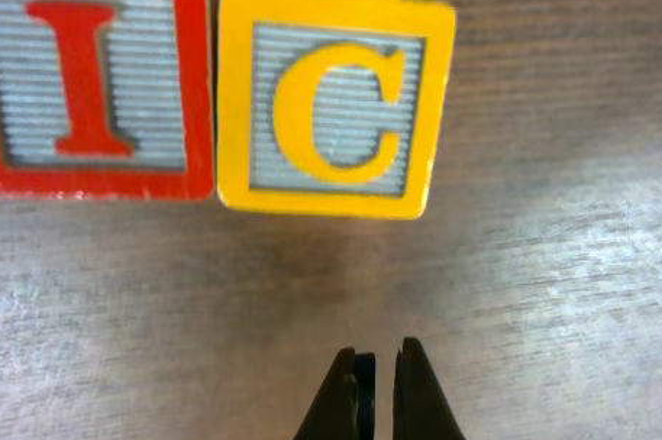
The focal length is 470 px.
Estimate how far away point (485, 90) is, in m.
0.095
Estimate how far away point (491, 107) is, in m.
0.096
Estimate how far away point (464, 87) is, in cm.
9.4
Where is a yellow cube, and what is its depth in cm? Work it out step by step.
Position in the image: (335, 52)
Endpoints: (219, 89), (441, 117)
Size in the image = √((441 − 219)² + (117 − 89)²) = 224 px
True size ≈ 3.0 cm
Depth = focal length × true size ÷ size in the image = 470 × 3.0 ÷ 224 = 6.3 cm
